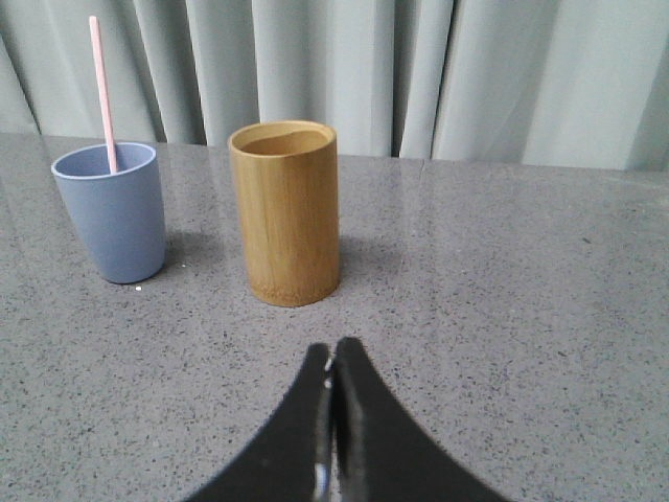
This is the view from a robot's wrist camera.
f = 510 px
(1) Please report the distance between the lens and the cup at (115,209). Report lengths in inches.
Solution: ~15.7 inches
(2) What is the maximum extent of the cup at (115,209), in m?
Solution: ~0.120 metres
